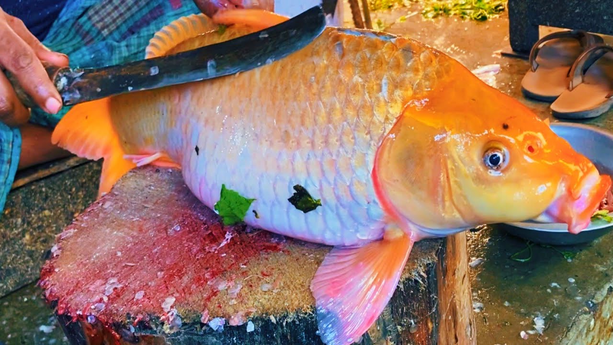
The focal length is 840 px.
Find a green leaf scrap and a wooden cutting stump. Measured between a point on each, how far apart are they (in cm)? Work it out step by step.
Green leaf scrap: at (232, 206), depth ~ 75.2 cm
Wooden cutting stump: at (223, 277), depth ~ 72.9 cm
Offset in the image plane ~ 6.1 cm
Depth offset = 75.2 - 72.9 = 2.3 cm
Distance = sqrt(offset in the image plane**2 + depth offset**2) = sqrt(6.1**2 + 2.3**2) = 6.5 cm
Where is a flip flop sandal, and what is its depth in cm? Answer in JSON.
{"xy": [554, 63], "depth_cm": 169.5}
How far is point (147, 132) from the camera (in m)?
0.854
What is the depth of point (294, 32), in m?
0.731
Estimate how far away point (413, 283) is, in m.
0.721
